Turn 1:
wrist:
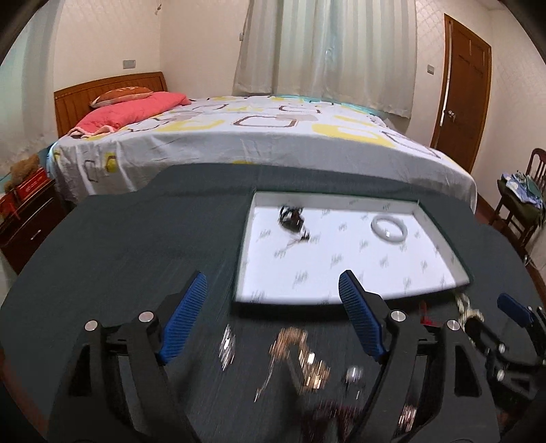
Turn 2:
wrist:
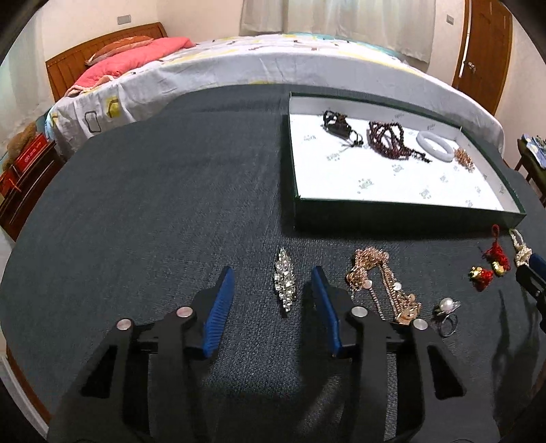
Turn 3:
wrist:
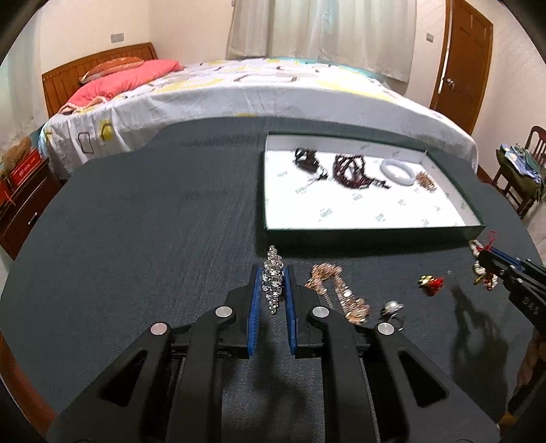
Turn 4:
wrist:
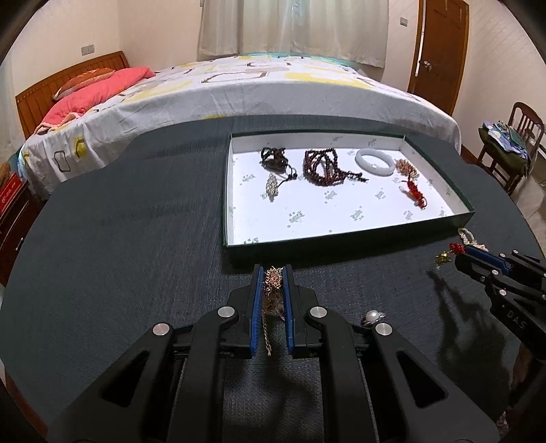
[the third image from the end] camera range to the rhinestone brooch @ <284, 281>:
5 inches
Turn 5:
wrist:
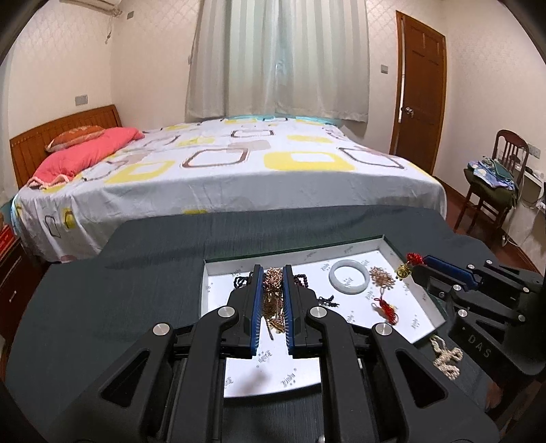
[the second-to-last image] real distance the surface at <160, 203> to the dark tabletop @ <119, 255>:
3 inches
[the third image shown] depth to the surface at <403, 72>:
51 inches
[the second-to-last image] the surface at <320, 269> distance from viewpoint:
7 inches
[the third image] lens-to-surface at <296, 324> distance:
3 inches
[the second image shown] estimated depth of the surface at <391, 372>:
3 inches
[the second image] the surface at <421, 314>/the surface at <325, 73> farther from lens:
the surface at <325, 73>
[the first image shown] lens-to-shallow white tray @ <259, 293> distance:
9 inches
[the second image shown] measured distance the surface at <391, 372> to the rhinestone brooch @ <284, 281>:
4 inches
